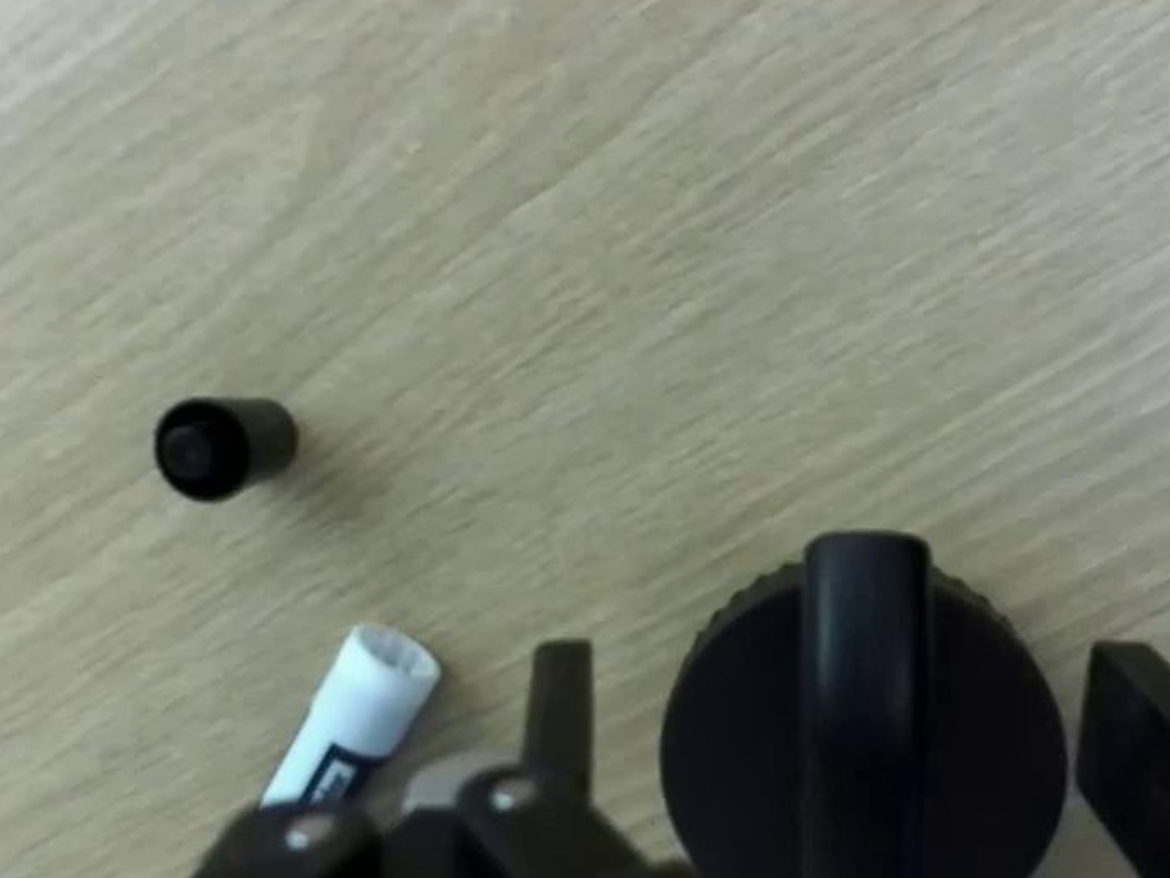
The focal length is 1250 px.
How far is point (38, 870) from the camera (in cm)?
27.1
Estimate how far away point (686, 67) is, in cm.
21.9
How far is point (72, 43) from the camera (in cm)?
23.7
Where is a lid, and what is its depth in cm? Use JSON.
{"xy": [864, 756], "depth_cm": 17.5}
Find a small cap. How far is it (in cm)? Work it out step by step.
Pixel: (225, 448)
Edges: (153, 450), (296, 450)
Apparent size = 296 - 153 = 143 px
Physical size ≈ 2.7 cm
Distance from the camera = focal length × physical size / apparent size = 1250 × 2.7 / 143 = 23.6 cm
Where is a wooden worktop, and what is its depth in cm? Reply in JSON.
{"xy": [565, 242], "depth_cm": 22.8}
